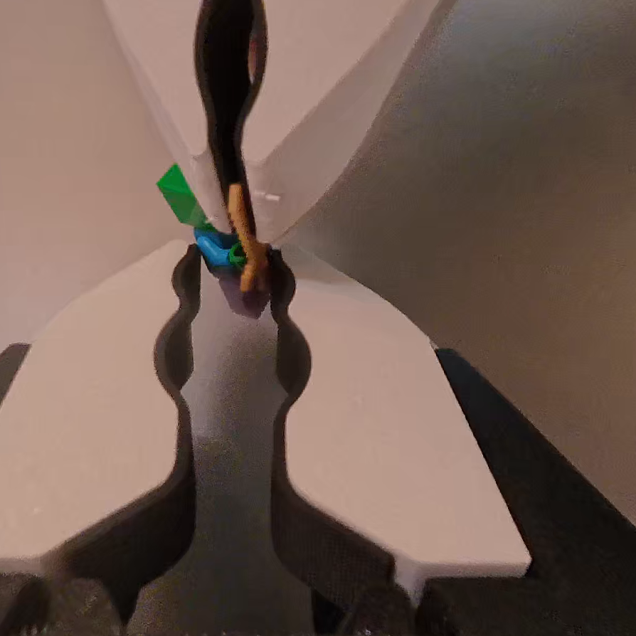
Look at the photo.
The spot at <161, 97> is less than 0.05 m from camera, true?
Nope.

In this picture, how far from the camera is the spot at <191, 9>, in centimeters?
Roughly 8 cm.

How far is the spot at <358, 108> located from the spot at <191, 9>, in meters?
About 0.03 m apart.

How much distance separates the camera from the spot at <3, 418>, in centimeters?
7 cm or so.

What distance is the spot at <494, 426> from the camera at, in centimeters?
Roughly 9 cm from the viewpoint.

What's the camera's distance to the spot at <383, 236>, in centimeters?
The spot at <383, 236> sits about 18 cm away.

